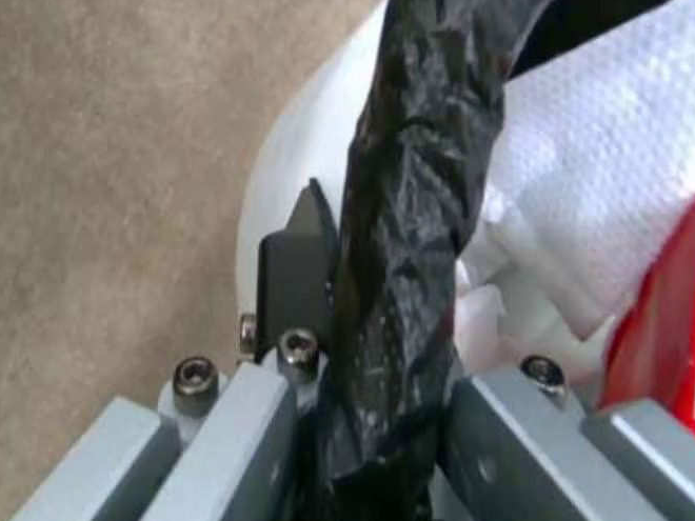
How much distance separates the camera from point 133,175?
40.8cm

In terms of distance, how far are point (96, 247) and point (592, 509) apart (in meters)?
0.39

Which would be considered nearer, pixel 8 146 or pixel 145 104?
pixel 8 146

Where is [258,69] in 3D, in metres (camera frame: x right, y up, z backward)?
(-0.088, 0.141, -0.493)

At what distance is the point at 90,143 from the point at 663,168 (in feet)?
1.28

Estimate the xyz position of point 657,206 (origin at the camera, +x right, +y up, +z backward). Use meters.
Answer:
(0.085, 0.011, -0.152)

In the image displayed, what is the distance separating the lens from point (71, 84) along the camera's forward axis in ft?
1.31

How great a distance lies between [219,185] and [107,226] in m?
0.10

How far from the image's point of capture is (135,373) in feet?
1.24

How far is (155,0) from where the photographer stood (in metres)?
0.46

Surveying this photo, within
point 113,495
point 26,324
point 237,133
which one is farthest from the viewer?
point 237,133

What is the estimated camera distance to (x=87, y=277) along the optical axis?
373 mm

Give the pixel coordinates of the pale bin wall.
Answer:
(295, 149)

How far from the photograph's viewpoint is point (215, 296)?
421mm

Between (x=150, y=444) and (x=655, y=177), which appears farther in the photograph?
(x=655, y=177)

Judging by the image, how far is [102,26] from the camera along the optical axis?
0.42 m

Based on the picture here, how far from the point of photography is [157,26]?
450mm

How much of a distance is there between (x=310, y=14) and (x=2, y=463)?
0.42 metres
